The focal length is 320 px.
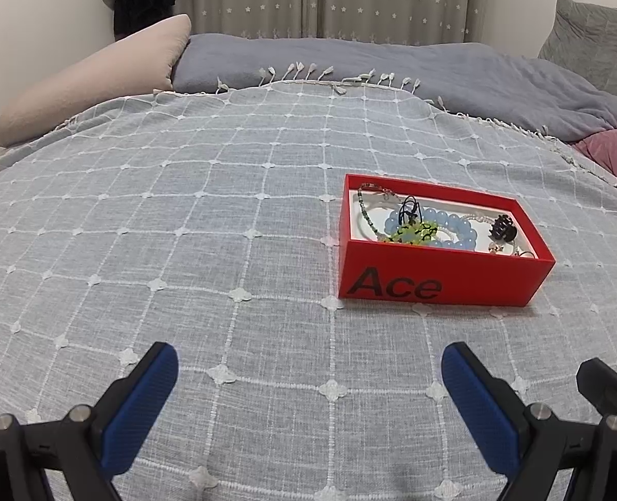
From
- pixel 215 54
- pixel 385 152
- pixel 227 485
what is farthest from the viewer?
pixel 215 54

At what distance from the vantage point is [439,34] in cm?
174.5

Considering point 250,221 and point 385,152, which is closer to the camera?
point 250,221

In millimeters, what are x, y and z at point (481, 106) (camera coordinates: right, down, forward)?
(424, -355, 636)

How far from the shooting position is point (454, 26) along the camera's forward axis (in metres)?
1.684

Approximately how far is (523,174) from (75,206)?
0.653 m

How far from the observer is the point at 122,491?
4.79 inches

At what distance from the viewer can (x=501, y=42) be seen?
149.2cm

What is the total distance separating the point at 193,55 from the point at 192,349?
845 millimetres

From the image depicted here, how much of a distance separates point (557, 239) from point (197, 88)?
0.793 m

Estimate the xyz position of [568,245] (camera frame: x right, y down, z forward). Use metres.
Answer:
(0.333, -0.008, 0.305)

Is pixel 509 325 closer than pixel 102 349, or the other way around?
pixel 102 349

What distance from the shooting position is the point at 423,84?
0.638m

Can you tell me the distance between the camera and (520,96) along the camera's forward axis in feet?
2.486

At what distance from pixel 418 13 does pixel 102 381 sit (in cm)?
248.4

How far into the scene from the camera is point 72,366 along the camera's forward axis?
17.8cm

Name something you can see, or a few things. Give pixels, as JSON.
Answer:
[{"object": "light blue bead bracelet", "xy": [451, 224]}, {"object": "green bead string", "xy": [416, 233]}]

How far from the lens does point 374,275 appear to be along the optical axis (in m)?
0.224
